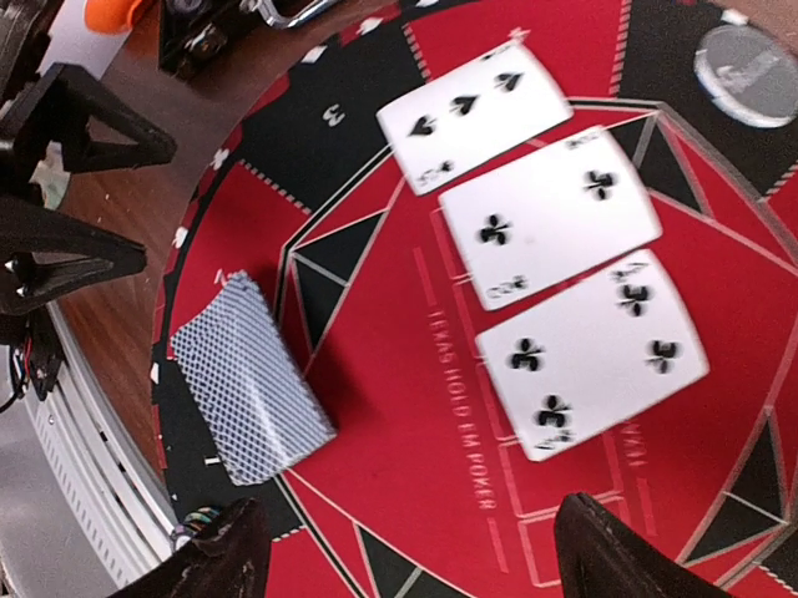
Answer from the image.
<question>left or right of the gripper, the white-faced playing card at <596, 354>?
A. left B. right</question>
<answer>B. right</answer>
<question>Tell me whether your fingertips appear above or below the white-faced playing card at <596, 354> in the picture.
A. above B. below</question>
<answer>B. below</answer>
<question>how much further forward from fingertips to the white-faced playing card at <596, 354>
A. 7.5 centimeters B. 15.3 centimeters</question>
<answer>A. 7.5 centimeters</answer>
